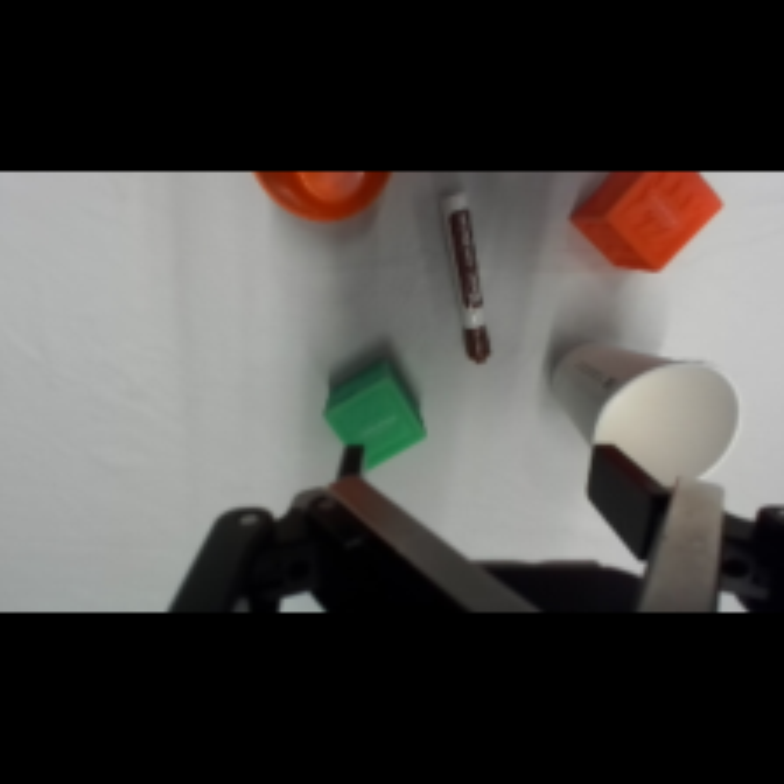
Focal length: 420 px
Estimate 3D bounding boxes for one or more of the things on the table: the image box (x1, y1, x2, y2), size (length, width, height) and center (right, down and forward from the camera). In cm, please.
- brown marker: [441, 192, 490, 364], [12.1, 2.0, 1.8], [5.6, -8.1, 31.6] cm
- green block: [326, 364, 427, 469], [6.3, 5.9, 4.9], [-1.2, 1.3, 32.8] cm

